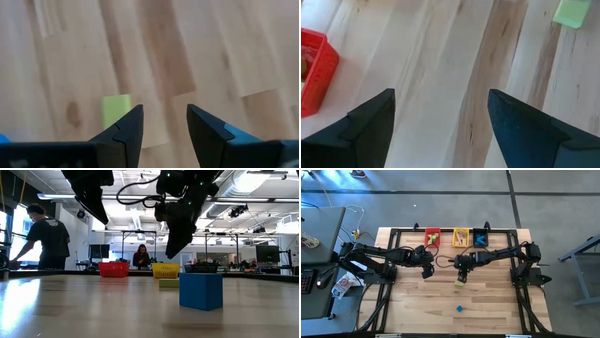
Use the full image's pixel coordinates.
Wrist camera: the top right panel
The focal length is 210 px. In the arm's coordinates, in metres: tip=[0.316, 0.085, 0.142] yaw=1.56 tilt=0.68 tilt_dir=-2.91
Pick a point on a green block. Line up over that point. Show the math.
Green block: pixel (573, 12)
Where the gripper would land: (461, 117)
Gap right in the image ≈ 0.141 m
Gap up in the image ≈ 0.119 m
Image right, in the arm's axes = (cos(yaw), sin(yaw)) = (cos(1.56), sin(1.56)) = (0.011, 1.000)
Image up, in the arm's axes = (-sin(yaw), cos(yaw)) = (-1.000, 0.011)
Move = gap right * image right + gap up * image up = 0.141 * (0.011, 1.000) + 0.119 * (-1.000, 0.011) = (-0.117, 0.142) m
Target = tip + move = (0.316, 0.085) + (-0.117, 0.142) = (0.199, 0.227) m
Distance to move = sqrt((-0.117)^2 + 0.142^2) = 0.184 m
Lined up already (within 0.02 m)? 0.184 >= 0.02, so no
